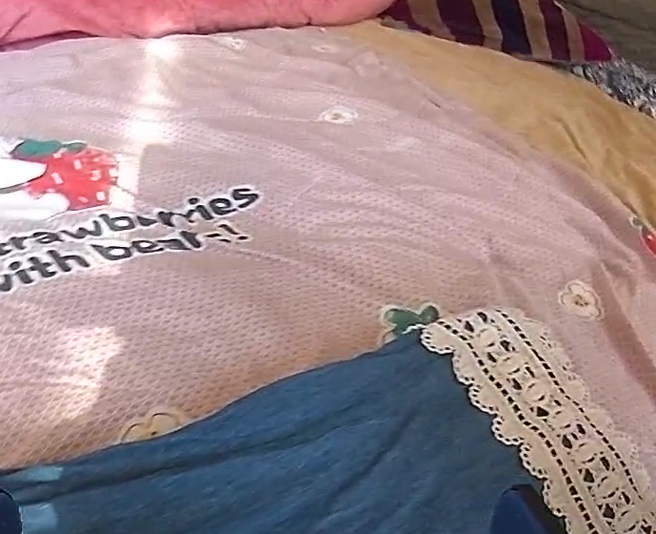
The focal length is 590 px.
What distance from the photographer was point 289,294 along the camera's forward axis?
0.329 metres

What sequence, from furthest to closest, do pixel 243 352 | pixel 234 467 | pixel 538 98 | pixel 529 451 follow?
pixel 538 98 > pixel 243 352 > pixel 529 451 > pixel 234 467

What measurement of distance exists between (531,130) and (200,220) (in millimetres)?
449

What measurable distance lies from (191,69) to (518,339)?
0.436 m

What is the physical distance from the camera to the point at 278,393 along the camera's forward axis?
23.9cm

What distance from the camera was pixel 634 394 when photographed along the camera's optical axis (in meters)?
0.310

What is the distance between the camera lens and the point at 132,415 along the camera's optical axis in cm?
24.3

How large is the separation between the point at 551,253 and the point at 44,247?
348 millimetres

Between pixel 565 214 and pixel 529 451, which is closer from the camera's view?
pixel 529 451

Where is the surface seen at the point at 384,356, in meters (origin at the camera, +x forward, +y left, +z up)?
(0.263, -0.026, -0.040)

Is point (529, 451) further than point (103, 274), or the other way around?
point (103, 274)

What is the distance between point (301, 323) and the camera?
31.1 cm

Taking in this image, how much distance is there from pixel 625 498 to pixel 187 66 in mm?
537

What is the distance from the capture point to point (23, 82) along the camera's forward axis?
0.491 metres

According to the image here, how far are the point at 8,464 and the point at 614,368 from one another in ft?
1.086

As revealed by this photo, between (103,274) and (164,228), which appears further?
(164,228)

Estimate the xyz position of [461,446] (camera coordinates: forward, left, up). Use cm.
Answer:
(23.4, -5.7, -7.4)

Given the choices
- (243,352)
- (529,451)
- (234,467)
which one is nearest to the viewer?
(234,467)

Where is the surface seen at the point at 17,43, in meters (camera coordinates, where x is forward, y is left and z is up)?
(0.585, 0.351, 0.274)

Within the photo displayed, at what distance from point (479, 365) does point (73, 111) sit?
388mm

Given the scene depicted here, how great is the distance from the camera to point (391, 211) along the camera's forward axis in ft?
1.353

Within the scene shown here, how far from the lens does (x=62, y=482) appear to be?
0.186 m

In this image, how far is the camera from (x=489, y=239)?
0.412 m
